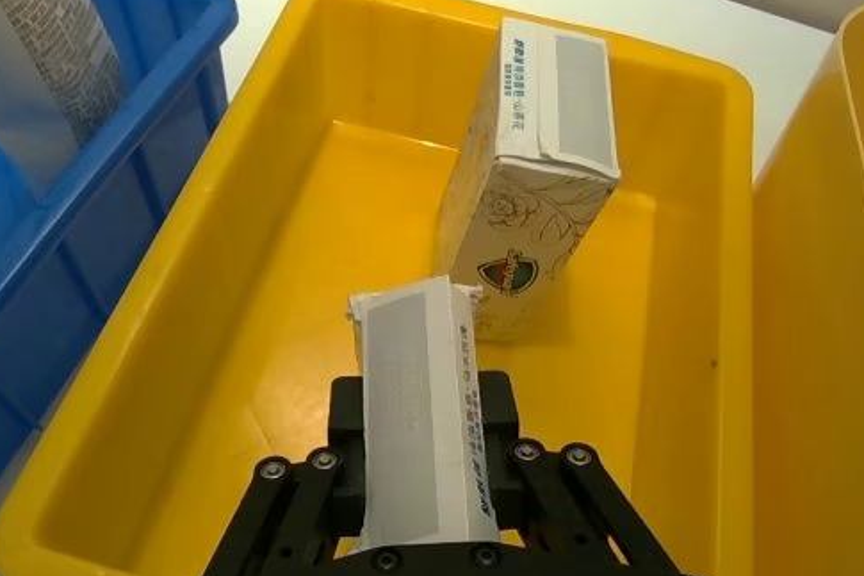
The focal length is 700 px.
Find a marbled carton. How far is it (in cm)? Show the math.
Pixel: (423, 407)
Edge pixels: (363, 414), (481, 407)
Size in pixels = √((481 - 363)² + (414 - 407)²) = 118 px
Real size ≈ 2.5 cm
Distance = focal length × real size / size in pixels = 700 × 2.5 / 118 = 14.8 cm
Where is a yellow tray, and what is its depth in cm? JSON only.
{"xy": [175, 382], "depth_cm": 22.4}
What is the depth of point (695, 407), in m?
0.212
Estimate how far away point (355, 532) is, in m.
0.146
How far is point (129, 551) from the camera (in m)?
0.216
